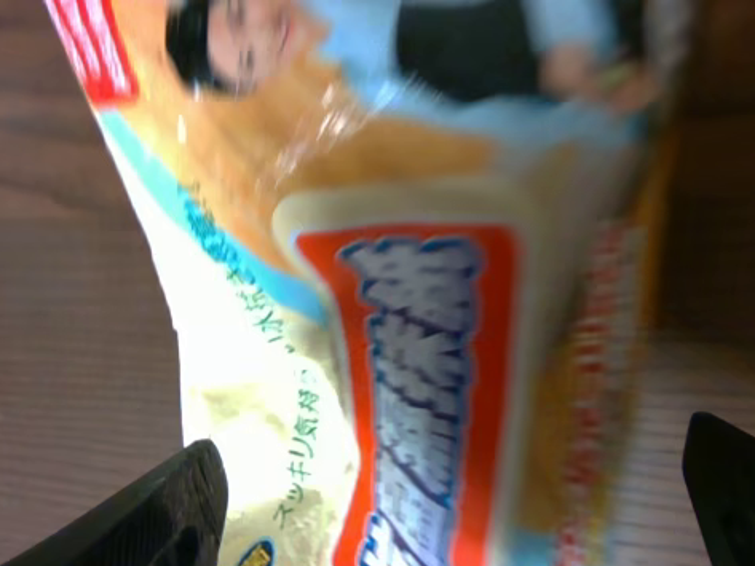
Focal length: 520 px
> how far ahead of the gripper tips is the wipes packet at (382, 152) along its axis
0.010 metres
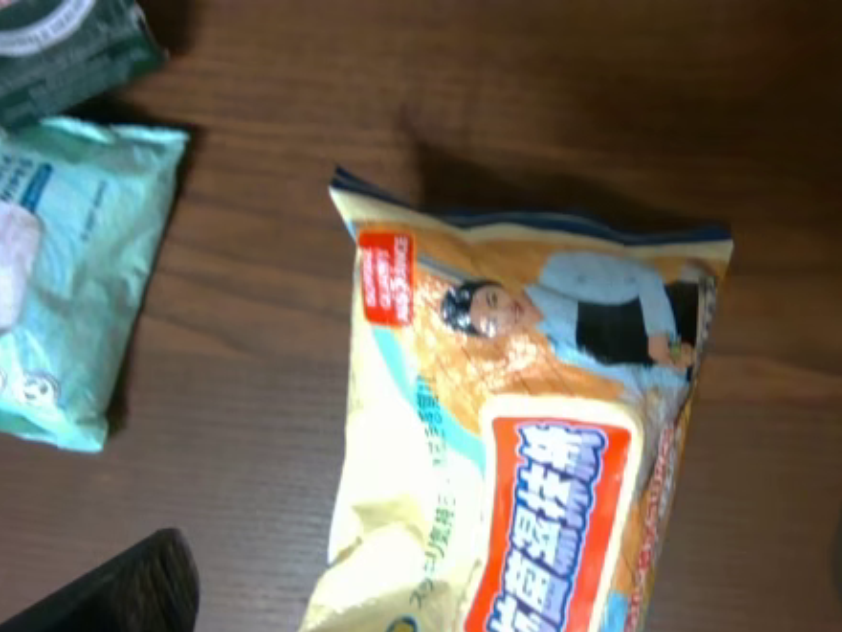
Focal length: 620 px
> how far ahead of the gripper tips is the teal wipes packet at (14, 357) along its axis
0.112 metres
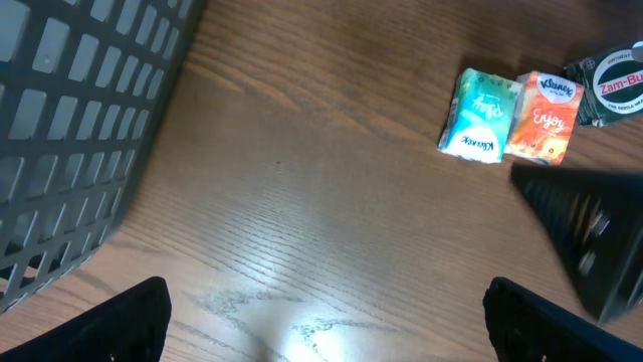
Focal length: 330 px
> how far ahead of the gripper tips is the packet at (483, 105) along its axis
0.212 metres
